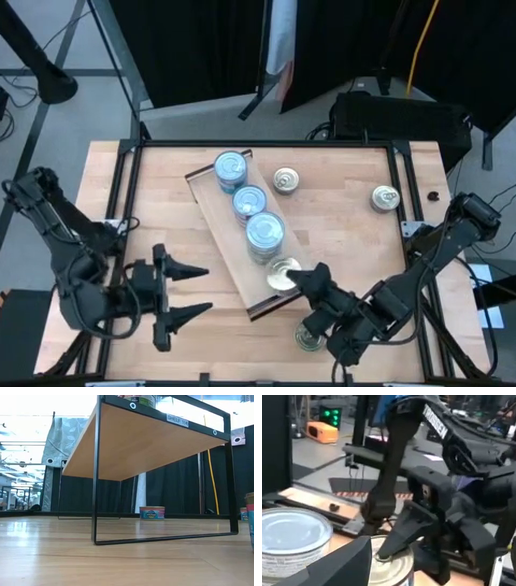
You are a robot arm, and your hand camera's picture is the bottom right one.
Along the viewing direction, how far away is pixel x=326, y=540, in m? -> About 0.259 m from the camera.
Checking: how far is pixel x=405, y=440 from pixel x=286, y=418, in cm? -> roughly 146.9 cm
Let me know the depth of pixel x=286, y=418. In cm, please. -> That's 181.7 cm.
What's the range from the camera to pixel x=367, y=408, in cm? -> I'd estimate 108.8 cm.
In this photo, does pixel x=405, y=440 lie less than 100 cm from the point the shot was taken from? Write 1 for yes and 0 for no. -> 1
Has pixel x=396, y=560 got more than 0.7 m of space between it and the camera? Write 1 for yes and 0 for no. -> 0
